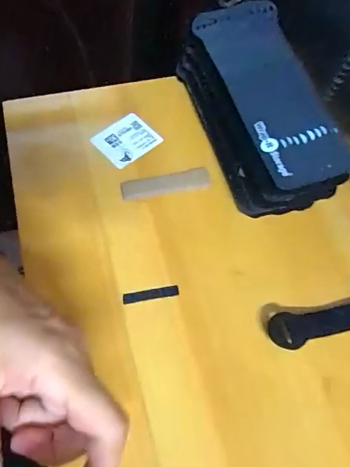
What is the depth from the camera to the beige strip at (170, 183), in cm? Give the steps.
Edges: (120, 191), (210, 176)
Actual size parallel to the image plane ≈ 8.8 cm
Apparent size = √((210 - 120)² + (191 - 176)²) = 91 px
Focal length ≈ 390 px
Distance = focal length · actual size / apparent size = 390 · 8.8 / 91 = 37.7 cm
